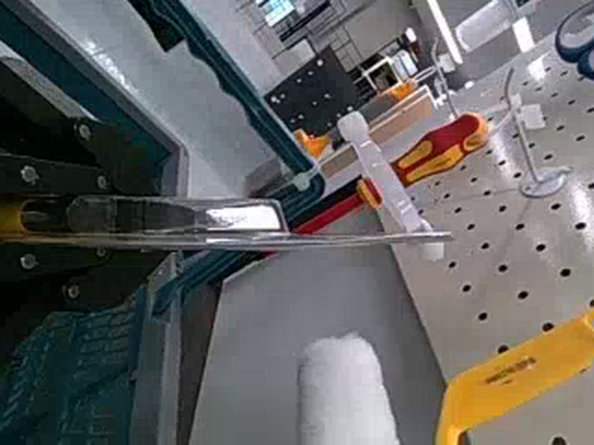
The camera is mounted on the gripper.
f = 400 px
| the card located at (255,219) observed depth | 12.1 cm |
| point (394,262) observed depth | 39.4 cm |
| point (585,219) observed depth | 25.5 cm |
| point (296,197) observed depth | 22.7 cm |
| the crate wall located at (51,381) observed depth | 26.2 cm |
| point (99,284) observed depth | 11.2 cm |
